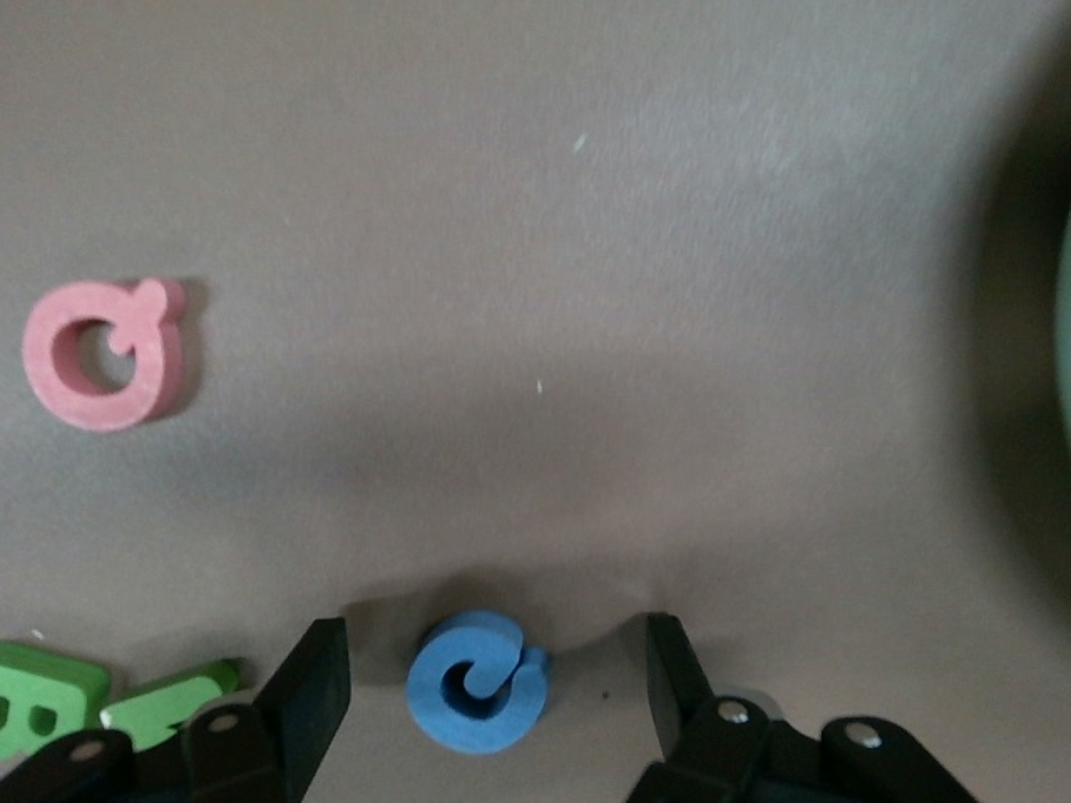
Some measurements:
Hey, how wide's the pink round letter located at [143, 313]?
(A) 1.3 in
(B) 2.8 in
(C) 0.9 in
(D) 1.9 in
(A)
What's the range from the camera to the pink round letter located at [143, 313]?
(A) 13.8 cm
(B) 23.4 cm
(A)
